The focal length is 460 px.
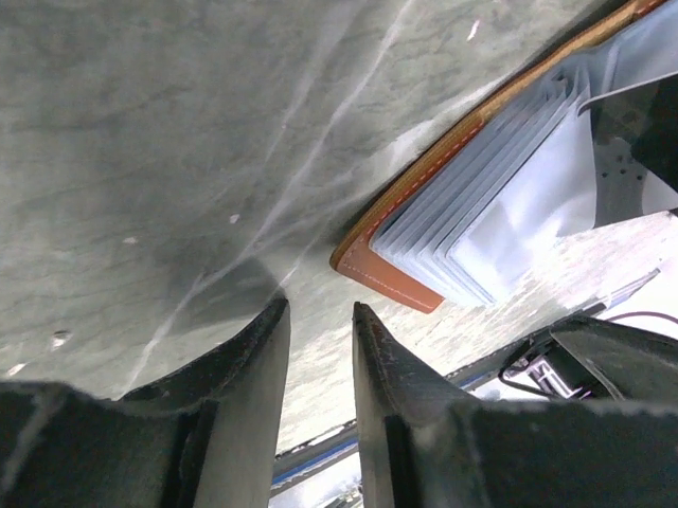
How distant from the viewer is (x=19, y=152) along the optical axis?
6.9 cm

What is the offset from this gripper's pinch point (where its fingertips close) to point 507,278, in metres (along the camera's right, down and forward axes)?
(0.066, -0.010, 0.013)

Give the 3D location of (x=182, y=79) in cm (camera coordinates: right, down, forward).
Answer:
(-2.5, -2.8, 7.4)

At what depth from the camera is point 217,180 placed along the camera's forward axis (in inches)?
3.70

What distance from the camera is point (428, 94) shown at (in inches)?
4.24

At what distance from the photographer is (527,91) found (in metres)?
0.124

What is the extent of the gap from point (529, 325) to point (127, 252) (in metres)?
0.437

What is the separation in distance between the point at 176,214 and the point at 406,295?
0.101m

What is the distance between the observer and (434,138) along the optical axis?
0.403 ft

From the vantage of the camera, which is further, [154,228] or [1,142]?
[154,228]

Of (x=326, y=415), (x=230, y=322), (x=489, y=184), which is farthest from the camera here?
(x=326, y=415)

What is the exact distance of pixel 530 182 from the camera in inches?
4.98

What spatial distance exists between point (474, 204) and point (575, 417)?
0.307ft

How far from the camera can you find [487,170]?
0.397 ft

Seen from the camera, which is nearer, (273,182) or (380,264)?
(273,182)

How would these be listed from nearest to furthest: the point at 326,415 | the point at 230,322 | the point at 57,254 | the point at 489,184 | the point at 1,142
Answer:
the point at 1,142, the point at 57,254, the point at 489,184, the point at 230,322, the point at 326,415

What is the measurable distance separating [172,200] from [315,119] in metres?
0.034

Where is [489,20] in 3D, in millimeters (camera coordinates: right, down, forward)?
(33, -51, 100)

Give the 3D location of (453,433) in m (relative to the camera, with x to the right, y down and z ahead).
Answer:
(0.009, 0.014, 0.036)

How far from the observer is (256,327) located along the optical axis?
11.5 centimetres

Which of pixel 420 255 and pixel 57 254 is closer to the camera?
pixel 57 254

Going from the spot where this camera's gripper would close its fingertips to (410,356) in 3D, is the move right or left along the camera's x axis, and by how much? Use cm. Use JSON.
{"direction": "right", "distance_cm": 2.1}

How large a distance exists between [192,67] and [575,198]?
123 mm

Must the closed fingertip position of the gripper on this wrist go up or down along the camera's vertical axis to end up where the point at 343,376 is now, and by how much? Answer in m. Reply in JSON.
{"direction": "down", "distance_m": 0.049}

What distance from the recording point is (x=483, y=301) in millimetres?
166

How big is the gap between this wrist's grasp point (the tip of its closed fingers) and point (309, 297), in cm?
0.9

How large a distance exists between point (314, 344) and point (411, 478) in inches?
5.50
